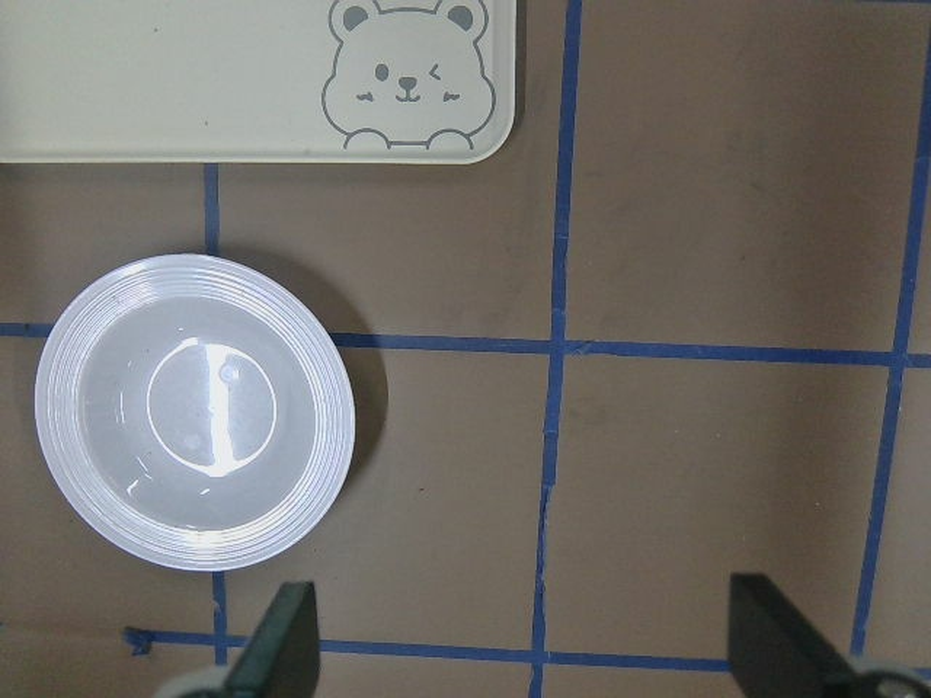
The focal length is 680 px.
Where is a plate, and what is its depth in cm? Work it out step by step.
Location: (195, 413)
Opposite edges: (35, 412), (354, 412)
Apparent size = 354 - 35 = 319 px
Real size ≈ 22.2 cm
Depth = focal length · real size / apparent size = 680 · 22.2 / 319 = 47.3 cm
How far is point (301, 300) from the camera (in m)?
0.481
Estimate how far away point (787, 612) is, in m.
0.126
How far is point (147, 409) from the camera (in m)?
0.488
